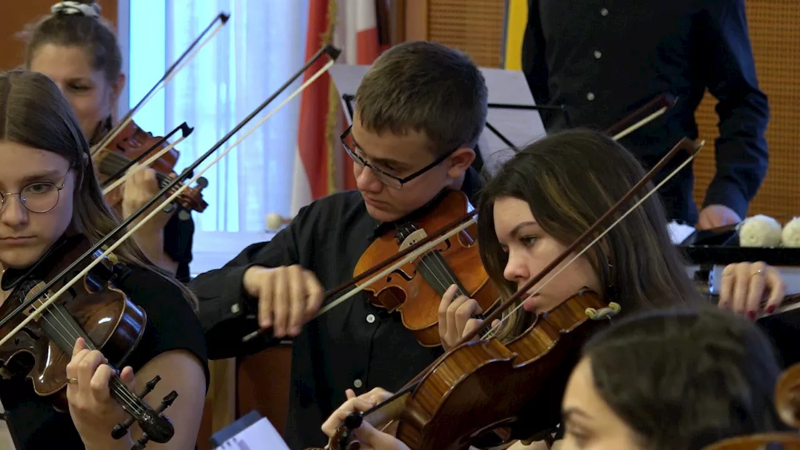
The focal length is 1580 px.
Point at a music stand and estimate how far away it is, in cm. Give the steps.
Pixel: (500, 117)
Endpoints: (333, 79), (542, 125)
Size in pixels = √((542 − 333)² + (125 − 79)²) = 214 px
Real size ≈ 34.0 cm
Distance from the camera = focal length × real size / size in pixels = 1580 × 34.0 / 214 = 251.0 cm
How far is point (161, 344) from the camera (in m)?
1.95
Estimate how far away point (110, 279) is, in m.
1.96
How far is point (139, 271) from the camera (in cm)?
201.9
